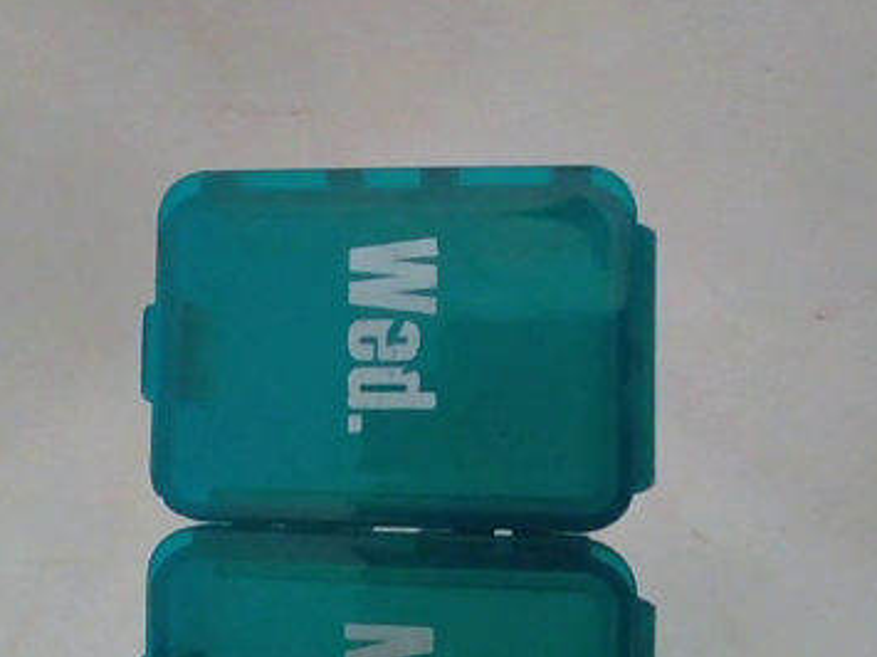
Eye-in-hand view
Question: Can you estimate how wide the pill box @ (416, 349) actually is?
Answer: 2.8 centimeters

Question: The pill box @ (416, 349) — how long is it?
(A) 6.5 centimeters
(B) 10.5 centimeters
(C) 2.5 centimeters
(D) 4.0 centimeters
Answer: (D) 4.0 centimeters

